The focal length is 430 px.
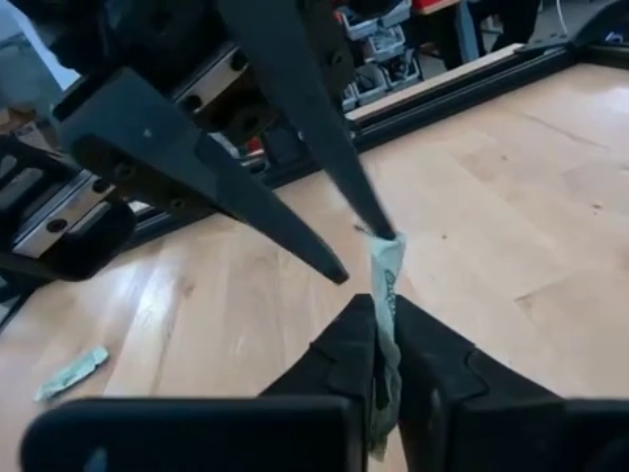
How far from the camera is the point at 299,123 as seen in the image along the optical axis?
0.356ft

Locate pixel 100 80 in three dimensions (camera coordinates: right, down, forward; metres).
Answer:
(-0.061, -0.044, 0.124)

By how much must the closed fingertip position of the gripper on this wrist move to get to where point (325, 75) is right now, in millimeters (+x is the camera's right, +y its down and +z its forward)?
(-12, -73, 35)

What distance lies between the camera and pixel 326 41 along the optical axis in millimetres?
137

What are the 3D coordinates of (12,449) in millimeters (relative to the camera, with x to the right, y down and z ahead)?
(-208, 147, 299)

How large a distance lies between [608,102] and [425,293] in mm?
281

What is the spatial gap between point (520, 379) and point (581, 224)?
0.808 ft

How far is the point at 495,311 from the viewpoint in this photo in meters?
0.234

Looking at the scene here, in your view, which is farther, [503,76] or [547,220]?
[503,76]

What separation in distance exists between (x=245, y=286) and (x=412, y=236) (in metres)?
0.143

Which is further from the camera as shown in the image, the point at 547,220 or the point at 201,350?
the point at 201,350

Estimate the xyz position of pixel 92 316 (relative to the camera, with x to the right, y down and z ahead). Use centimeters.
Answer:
(-21.5, 7.8, 42.0)

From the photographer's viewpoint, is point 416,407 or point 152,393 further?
point 152,393

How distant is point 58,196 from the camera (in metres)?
0.146

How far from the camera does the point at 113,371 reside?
1.083ft

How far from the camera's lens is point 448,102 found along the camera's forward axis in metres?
0.495

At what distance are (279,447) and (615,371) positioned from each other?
0.202 metres

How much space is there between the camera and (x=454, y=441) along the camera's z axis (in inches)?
2.32

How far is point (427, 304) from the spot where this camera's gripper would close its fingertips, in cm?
16.1

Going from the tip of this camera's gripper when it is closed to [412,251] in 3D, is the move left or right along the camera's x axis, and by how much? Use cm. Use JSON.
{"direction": "right", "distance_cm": 5.6}

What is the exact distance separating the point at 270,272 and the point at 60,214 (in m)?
0.226

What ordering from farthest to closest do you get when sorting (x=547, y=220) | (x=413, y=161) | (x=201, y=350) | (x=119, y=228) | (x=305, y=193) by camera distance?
(x=305, y=193), (x=413, y=161), (x=201, y=350), (x=547, y=220), (x=119, y=228)

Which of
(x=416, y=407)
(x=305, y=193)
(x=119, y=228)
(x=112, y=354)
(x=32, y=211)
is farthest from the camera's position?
(x=305, y=193)

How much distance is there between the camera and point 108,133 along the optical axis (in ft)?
0.378

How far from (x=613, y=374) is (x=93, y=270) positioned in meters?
0.223

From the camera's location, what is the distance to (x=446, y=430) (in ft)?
0.202

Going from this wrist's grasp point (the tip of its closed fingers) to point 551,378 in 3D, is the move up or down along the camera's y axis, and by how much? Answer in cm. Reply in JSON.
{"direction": "down", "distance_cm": 4.6}
